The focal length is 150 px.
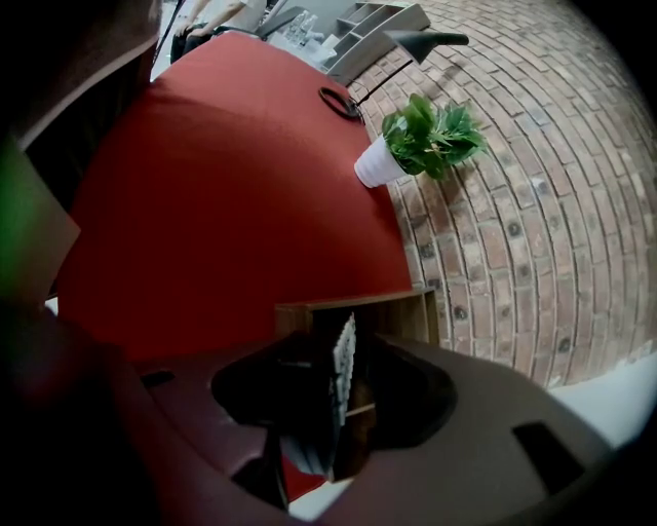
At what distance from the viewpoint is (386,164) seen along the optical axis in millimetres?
291

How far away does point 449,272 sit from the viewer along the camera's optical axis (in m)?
0.36

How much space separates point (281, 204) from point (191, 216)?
116mm

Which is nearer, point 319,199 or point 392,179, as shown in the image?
point 319,199

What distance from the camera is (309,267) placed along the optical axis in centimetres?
21.7

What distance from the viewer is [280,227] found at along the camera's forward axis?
0.658 ft

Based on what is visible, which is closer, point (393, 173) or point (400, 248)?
point (393, 173)

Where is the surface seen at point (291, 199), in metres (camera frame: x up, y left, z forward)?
(0.087, 0.059, 0.219)

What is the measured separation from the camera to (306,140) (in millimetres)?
268

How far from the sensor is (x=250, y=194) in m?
0.18

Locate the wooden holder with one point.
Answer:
[411, 313]

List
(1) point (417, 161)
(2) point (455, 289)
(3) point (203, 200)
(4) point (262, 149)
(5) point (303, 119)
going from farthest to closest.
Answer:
1. (2) point (455, 289)
2. (5) point (303, 119)
3. (1) point (417, 161)
4. (4) point (262, 149)
5. (3) point (203, 200)

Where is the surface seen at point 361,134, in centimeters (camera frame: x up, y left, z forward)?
(43.7, -11.0, 45.6)

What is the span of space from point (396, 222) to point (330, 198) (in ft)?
0.86

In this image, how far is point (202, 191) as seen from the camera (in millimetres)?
140

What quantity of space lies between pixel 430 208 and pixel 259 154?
0.45 meters

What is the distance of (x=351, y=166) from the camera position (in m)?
0.35

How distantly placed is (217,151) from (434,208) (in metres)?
0.51
